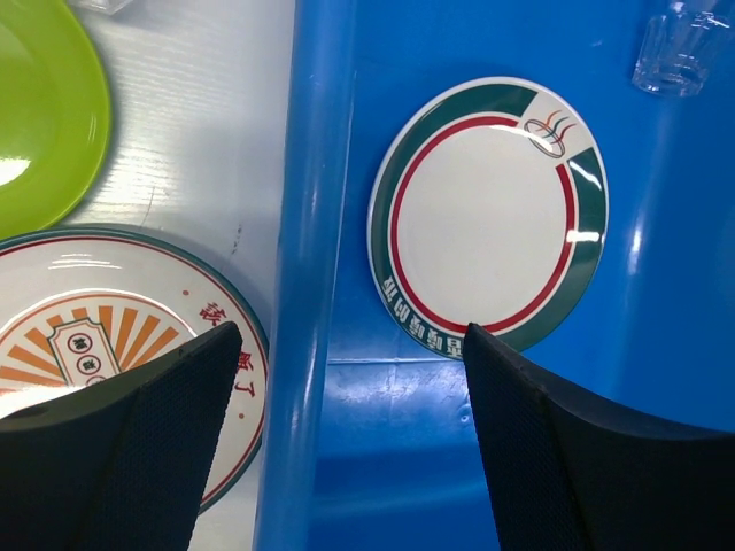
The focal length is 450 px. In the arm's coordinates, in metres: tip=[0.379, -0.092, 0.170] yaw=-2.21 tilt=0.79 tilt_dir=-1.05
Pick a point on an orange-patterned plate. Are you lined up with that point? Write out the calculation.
Orange-patterned plate: at (100, 301)
Where the gripper would land if it went straight down: (336, 319)
Gap right in the image ≈ -0.099 m
Gap up in the image ≈ -0.015 m (measured in the arm's xy plane; from this camera angle, the point appears above the landing spot)
Image right, in the arm's axes = (cos(yaw), sin(yaw)) = (cos(-2.21), sin(-2.21)) = (-0.597, -0.803)
Image up, in the arm's axes = (-sin(yaw), cos(yaw)) = (0.803, -0.597)
Move = gap right × image right + gap up × image up = -0.099 × (-0.597, -0.803) + (-0.015) × (0.803, -0.597) = (0.047, 0.088) m
Goal = tip + move = (0.379, -0.092) + (0.047, 0.088) = (0.426, -0.004) m
Length of the move = √(0.047² + 0.088²) = 0.100 m
Lined up (within 0.02 m)? 0.100 ≥ 0.02, so no
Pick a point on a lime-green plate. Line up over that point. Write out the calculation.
Lime-green plate: at (54, 92)
Where the gripper would land if it went straight down: (336, 319)
Gap right in the image ≈ -0.110 m
Gap up in the image ≈ 0.098 m
Image right, in the arm's axes = (cos(yaw), sin(yaw)) = (cos(-2.21), sin(-2.21)) = (-0.597, -0.803)
Image up, in the arm's axes = (-sin(yaw), cos(yaw)) = (0.803, -0.597)
Move = gap right × image right + gap up × image up = -0.110 × (-0.597, -0.803) + 0.098 × (0.803, -0.597) = (0.144, 0.030) m
Goal = tip + move = (0.379, -0.092) + (0.144, 0.030) = (0.523, -0.062) m
Length of the move = √(0.144² + 0.030²) = 0.147 m
Already lined up (within 0.02 m)? 0.147 ≥ 0.02, so no
